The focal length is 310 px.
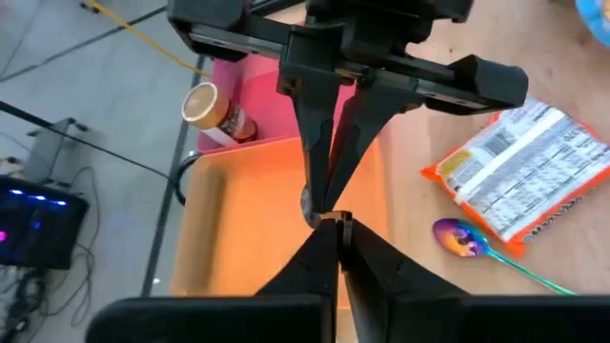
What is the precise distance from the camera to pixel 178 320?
35 mm

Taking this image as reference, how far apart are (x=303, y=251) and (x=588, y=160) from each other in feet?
1.01

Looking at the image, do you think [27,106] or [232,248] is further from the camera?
[27,106]

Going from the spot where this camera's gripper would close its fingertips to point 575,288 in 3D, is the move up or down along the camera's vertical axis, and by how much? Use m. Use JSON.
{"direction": "down", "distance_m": 0.077}

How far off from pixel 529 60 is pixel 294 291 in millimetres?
412

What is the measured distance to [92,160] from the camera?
227.9 centimetres

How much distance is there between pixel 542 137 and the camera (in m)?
0.28

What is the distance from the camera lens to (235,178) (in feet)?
1.52

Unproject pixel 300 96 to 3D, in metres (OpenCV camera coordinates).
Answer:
(-0.003, -0.039, 0.153)

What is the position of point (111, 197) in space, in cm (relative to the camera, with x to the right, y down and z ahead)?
(-129.5, 15.1, 202.0)

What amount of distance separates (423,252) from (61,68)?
13.437 ft

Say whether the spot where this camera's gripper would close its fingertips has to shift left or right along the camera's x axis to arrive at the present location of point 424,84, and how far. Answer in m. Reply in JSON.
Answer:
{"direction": "right", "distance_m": 0.052}

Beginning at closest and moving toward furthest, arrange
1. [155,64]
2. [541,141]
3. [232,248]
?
[541,141]
[232,248]
[155,64]

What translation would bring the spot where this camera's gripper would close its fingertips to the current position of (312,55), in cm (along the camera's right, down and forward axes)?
(-0.8, -7.7, 4.0)

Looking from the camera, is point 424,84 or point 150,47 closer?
point 424,84

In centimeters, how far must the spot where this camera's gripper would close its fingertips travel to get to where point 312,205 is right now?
5.9

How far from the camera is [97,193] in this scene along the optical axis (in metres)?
2.10

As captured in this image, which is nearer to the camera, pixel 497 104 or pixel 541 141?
pixel 497 104

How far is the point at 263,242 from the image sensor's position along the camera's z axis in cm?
40.8

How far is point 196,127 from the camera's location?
398 mm

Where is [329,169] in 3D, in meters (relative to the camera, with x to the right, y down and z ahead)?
(0.012, -0.003, 0.175)

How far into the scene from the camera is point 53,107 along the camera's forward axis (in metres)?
2.91

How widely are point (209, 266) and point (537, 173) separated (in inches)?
15.43

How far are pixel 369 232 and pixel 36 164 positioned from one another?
318.0 cm

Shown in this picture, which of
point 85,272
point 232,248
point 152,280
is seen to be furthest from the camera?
point 85,272

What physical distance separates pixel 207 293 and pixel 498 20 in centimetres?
51.2

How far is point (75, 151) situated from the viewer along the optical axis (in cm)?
244.0
